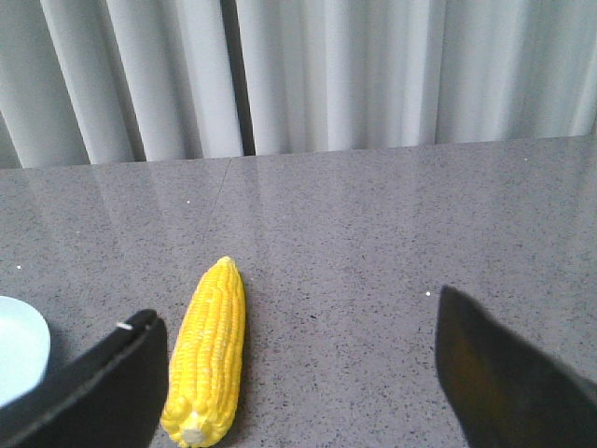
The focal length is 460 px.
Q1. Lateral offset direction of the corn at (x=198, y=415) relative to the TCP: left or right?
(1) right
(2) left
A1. (2) left

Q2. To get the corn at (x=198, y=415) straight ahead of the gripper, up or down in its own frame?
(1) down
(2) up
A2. (1) down

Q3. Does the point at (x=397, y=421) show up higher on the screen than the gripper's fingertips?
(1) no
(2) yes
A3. (1) no

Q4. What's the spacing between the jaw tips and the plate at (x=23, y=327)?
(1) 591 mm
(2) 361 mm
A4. (2) 361 mm

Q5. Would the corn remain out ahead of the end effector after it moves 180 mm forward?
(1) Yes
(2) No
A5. (2) No

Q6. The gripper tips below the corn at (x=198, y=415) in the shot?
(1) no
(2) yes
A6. (1) no

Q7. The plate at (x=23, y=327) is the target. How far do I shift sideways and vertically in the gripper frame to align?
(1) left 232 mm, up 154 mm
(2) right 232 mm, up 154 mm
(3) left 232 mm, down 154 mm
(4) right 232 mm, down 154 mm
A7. (3) left 232 mm, down 154 mm

